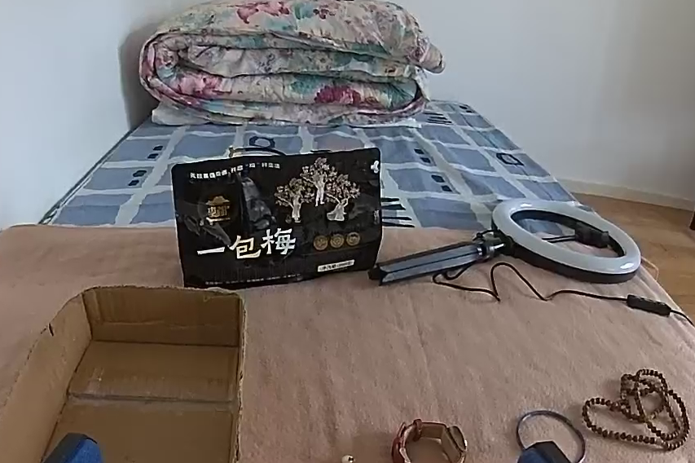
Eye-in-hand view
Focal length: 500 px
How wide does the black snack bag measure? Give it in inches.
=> 5.8 in
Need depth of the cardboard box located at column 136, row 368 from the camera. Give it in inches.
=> 17.6 in
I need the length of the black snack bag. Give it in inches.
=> 9.2 in
